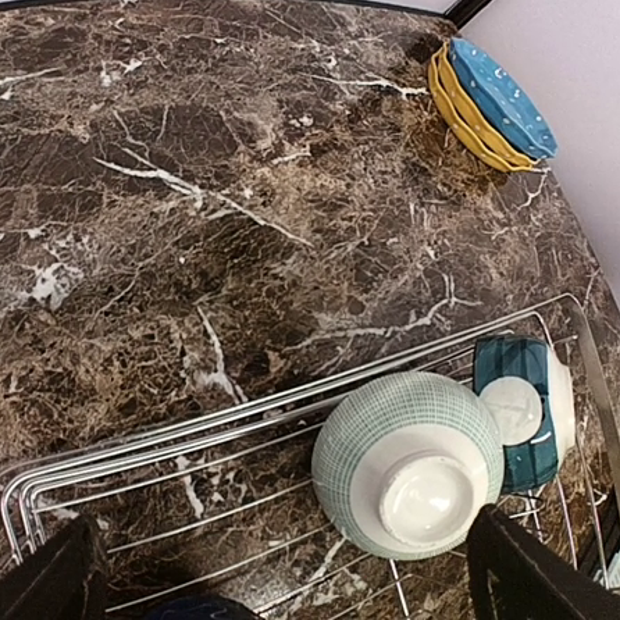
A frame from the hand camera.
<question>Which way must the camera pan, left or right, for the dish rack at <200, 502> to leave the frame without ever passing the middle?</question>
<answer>Right.</answer>
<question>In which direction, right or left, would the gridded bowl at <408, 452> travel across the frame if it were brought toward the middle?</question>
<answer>Left.</answer>
